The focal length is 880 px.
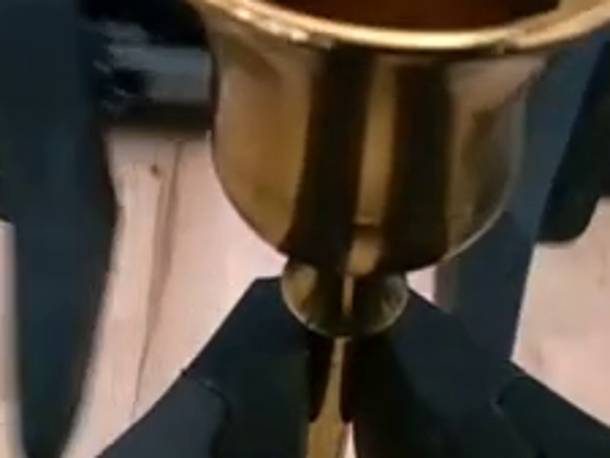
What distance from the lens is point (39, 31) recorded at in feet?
0.497

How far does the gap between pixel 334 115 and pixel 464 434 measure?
0.085 feet

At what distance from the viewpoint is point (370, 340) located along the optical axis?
8.8 centimetres

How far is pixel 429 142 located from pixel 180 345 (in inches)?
17.85

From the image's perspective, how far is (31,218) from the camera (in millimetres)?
140

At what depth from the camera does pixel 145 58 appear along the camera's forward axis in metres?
0.176

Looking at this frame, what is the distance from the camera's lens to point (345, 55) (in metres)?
0.064

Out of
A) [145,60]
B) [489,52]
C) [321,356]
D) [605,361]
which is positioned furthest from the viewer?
[605,361]

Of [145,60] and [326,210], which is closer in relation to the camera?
[326,210]

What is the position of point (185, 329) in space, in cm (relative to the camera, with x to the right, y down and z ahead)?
(-7.1, 5.8, 52.0)

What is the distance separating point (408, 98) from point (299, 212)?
0.016 metres

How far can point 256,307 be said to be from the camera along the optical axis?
0.302 ft

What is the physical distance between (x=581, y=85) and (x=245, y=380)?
0.120 meters

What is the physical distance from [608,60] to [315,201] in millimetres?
115

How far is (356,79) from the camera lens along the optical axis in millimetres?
66

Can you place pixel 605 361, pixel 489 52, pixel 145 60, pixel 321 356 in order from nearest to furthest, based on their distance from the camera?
pixel 489 52 → pixel 321 356 → pixel 145 60 → pixel 605 361

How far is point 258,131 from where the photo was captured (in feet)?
0.241

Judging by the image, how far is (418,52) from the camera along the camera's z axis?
2.50 inches

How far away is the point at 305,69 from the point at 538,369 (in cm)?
47.9

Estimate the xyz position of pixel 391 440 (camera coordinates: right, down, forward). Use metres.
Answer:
(0.008, 0.019, 0.082)

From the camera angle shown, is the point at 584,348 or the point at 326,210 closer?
the point at 326,210

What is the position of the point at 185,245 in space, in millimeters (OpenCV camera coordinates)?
(-79, 10, 575)
